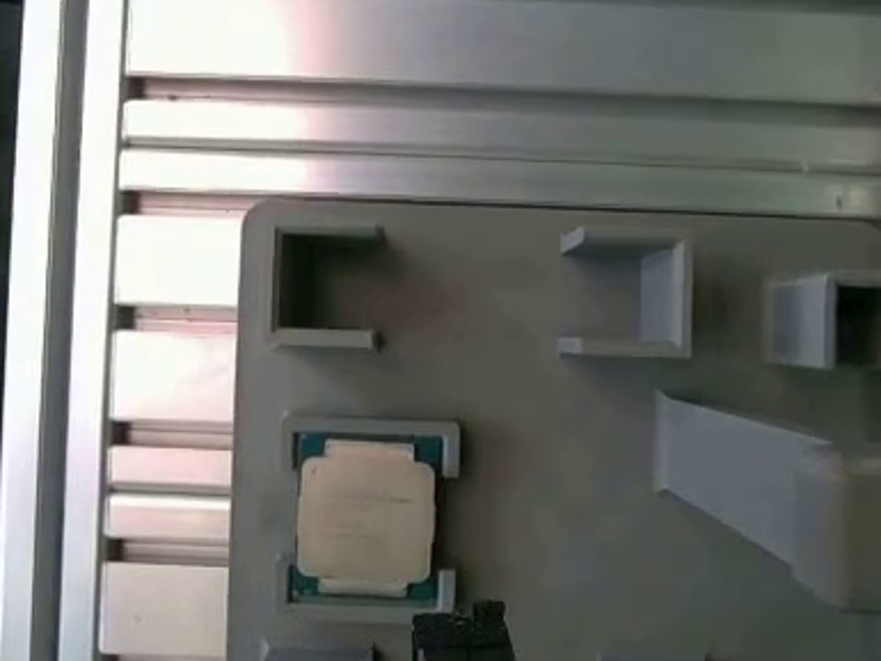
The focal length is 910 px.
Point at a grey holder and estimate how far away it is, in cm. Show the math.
Pixel: (872, 527)
Edge pixels: (796, 578), (826, 444)
Span in pixels = √((826 - 796)² + (578 - 444)²) = 137 px
Real span ≈ 2.7 cm
Distance from the camera = focal length × real span / span in pixels = 910 × 2.7 / 137 = 17.9 cm
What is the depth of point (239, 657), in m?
0.302
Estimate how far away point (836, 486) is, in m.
0.167
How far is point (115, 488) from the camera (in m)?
0.313
